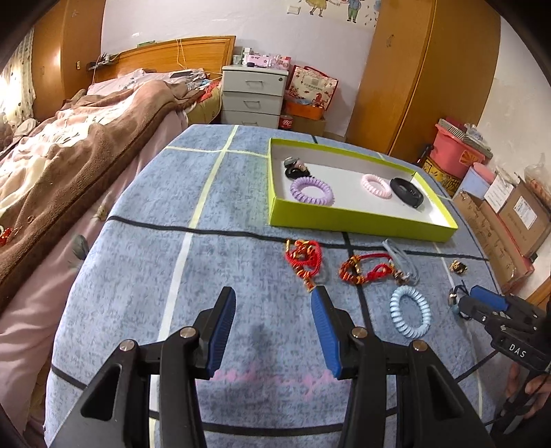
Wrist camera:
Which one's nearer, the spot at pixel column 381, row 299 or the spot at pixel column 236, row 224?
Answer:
spot at pixel column 381, row 299
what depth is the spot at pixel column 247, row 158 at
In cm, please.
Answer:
29.0
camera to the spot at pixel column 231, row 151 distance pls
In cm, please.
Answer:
30.0
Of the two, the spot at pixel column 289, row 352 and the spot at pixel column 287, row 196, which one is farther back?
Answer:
spot at pixel column 287, row 196
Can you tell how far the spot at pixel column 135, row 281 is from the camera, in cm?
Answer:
14.2
